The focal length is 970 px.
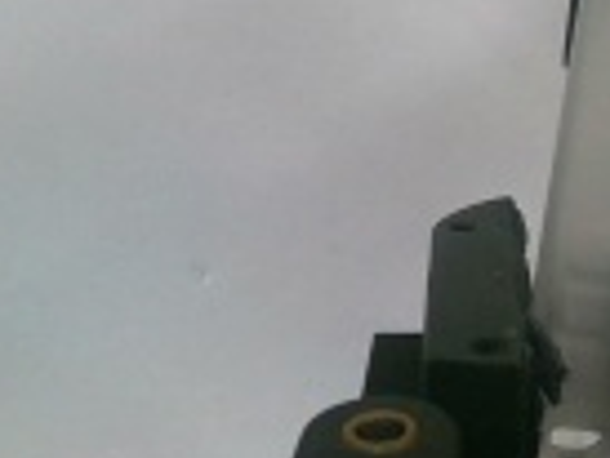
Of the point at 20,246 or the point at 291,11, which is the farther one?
the point at 291,11

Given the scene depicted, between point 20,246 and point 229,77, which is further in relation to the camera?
point 229,77

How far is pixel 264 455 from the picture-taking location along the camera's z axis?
9.26 inches

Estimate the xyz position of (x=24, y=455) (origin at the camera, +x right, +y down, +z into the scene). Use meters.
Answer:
(-0.060, 0.050, 0.223)

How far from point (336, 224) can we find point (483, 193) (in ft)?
0.152

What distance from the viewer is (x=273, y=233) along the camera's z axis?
258 mm

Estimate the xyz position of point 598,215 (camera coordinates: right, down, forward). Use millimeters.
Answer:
(26, -1, 82)

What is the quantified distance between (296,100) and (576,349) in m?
0.198

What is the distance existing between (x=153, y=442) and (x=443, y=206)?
10.2 centimetres

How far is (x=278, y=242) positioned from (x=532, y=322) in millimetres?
174

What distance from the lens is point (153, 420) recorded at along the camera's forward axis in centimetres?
23.3

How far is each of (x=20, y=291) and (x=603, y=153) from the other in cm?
18.0

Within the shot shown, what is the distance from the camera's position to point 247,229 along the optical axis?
25.7cm

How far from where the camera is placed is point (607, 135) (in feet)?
0.278

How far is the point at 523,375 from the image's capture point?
79mm

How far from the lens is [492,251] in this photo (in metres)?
0.099

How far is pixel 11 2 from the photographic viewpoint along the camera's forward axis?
10.47 inches

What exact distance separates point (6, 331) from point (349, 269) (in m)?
0.084

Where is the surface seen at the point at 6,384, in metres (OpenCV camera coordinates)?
(-0.065, 0.035, 0.229)

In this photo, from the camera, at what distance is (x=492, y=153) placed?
0.284 metres
